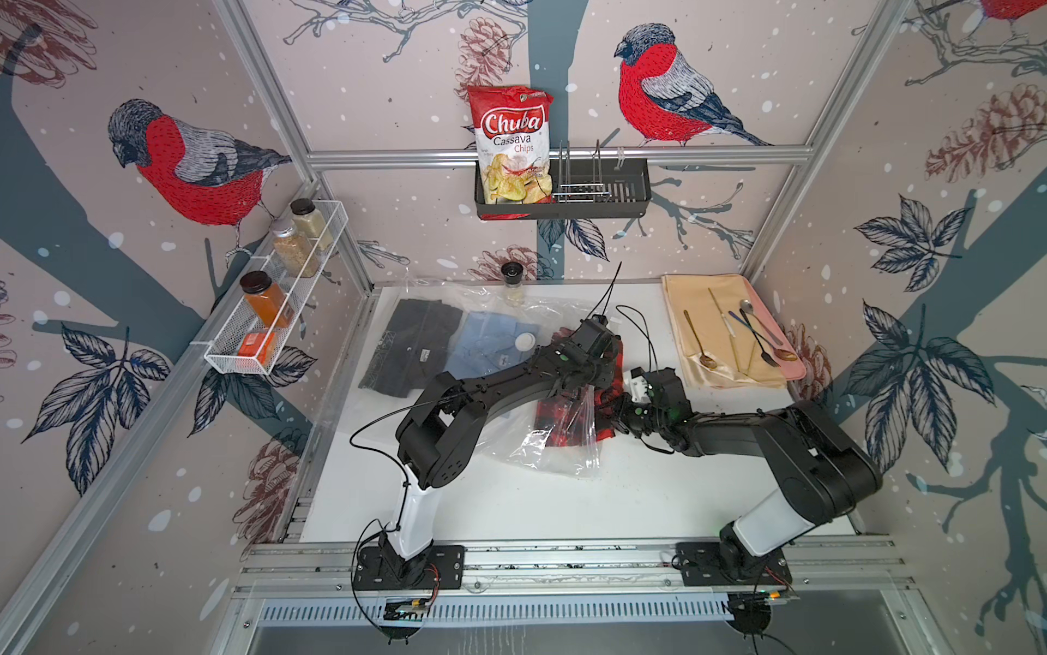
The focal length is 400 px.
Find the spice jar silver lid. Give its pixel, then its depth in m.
(296, 256), 0.775 m
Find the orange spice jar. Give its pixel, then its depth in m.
(265, 297), 0.670 m
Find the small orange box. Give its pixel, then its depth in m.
(251, 345), 0.679 m
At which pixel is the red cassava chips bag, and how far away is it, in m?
(512, 124), 0.830 m
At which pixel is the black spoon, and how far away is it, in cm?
(770, 359), 104.3 cm
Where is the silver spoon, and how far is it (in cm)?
(746, 307), 115.4 cm
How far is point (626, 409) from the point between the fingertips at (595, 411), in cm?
10.6
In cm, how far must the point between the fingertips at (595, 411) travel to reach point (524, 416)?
16.9
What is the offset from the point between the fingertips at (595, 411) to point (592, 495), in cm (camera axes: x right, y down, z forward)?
-1.9, 15.4, -8.8
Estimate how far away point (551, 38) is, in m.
0.81
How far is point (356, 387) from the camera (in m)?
1.00
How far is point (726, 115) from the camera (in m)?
0.92
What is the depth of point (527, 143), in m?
0.83
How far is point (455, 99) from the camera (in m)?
0.88
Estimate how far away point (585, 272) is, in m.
1.26
